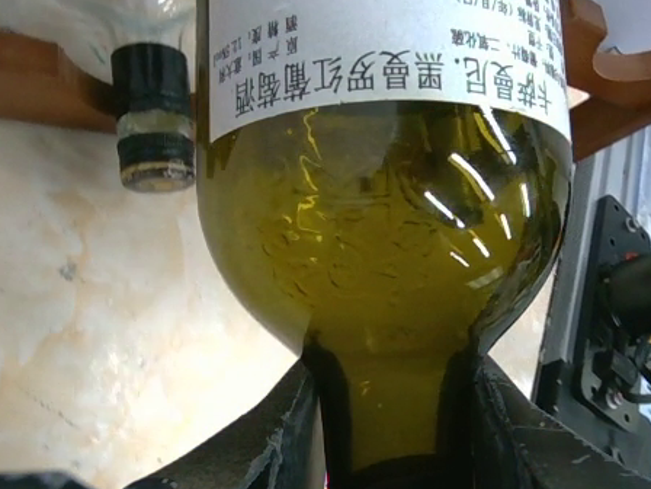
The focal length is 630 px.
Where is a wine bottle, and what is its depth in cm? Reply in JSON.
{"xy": [385, 144], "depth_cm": 9.4}
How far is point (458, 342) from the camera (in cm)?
11.1
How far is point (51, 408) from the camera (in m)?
0.227
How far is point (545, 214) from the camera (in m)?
0.109
